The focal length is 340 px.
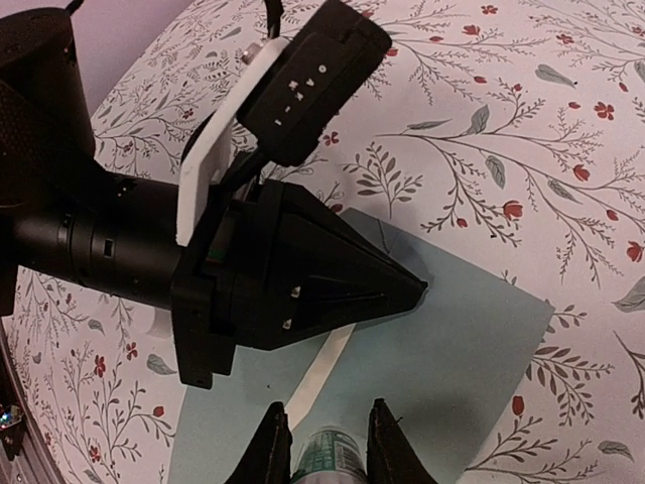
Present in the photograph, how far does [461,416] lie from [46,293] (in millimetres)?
416

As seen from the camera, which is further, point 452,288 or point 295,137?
point 452,288

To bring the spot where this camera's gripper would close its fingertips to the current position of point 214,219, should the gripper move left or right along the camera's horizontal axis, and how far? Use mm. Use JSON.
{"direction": "left", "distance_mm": 41}

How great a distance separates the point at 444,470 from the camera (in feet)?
0.43

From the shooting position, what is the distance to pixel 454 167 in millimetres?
191

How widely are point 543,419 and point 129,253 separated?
19.7 cm

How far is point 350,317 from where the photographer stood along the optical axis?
0.16m

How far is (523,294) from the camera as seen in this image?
0.15 m

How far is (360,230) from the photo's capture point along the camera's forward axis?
19.6cm

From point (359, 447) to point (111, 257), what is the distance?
14.4 centimetres

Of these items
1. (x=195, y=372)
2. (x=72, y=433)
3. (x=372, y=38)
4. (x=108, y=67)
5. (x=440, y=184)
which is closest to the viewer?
(x=372, y=38)

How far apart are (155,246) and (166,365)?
0.421 ft

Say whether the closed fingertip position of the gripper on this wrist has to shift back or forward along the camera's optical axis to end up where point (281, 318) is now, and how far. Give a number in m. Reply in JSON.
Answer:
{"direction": "forward", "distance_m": 0.050}

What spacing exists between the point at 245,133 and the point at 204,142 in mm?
182

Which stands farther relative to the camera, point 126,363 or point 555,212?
point 126,363

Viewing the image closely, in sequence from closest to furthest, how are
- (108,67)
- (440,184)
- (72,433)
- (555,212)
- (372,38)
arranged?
(372,38)
(555,212)
(440,184)
(72,433)
(108,67)

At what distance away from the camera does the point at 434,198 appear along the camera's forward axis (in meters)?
0.19

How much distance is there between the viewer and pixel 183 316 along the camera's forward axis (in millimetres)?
99

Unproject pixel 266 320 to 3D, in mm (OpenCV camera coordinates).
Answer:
(-24, 34, 142)

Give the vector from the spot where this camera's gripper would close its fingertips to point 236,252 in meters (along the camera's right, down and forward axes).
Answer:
(-0.029, -0.048, 0.015)

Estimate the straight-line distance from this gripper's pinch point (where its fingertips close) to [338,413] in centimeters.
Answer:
7.7

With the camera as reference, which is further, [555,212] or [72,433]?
[72,433]

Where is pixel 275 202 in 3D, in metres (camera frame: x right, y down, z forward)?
(-0.019, -0.015, 0.136)

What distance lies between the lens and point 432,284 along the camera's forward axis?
17.0 centimetres

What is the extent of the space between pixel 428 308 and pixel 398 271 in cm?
3.1

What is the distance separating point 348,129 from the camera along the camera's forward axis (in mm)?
230

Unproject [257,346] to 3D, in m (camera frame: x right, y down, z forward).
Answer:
(-0.030, 0.049, 0.151)
